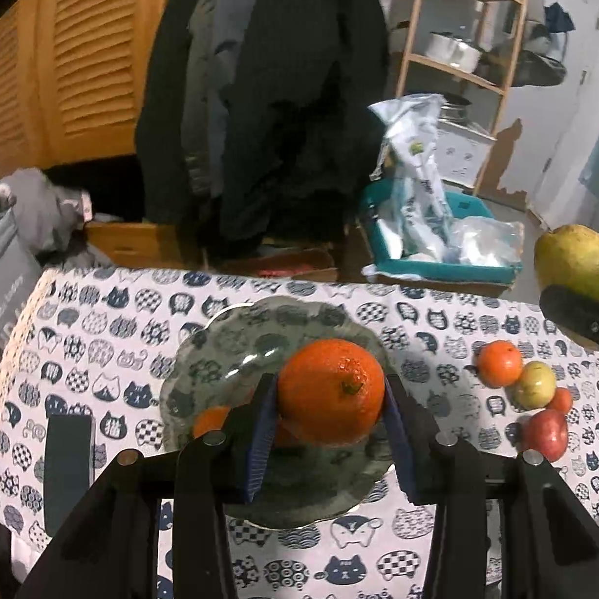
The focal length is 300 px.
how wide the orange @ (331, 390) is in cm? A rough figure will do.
4 cm
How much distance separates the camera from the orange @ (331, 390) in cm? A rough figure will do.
10 cm
